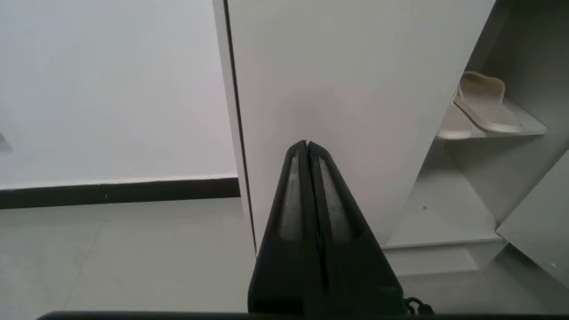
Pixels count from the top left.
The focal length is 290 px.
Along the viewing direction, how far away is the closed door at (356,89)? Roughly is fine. around 30 cm
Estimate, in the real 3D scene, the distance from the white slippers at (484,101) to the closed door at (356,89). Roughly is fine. around 33 cm
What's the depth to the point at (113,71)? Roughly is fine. around 55 cm
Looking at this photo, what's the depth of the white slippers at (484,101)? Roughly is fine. around 49 cm
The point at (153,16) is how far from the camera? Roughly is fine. around 49 cm
